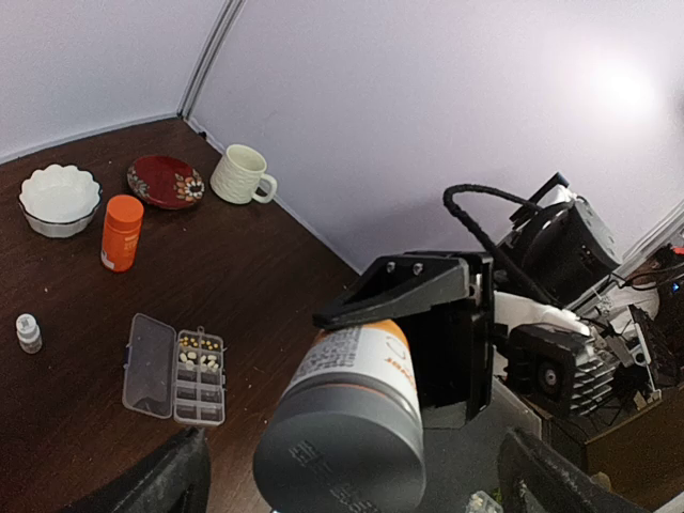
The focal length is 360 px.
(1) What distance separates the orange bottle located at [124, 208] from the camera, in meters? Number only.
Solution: 0.401
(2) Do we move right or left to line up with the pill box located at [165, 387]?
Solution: left
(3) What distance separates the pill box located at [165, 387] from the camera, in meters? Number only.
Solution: 0.391
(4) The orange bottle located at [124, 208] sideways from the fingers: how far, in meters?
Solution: left: 0.300
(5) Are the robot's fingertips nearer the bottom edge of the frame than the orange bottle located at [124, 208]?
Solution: yes
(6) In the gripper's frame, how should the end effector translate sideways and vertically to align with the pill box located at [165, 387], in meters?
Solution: left: 0.236 / down: 0.211
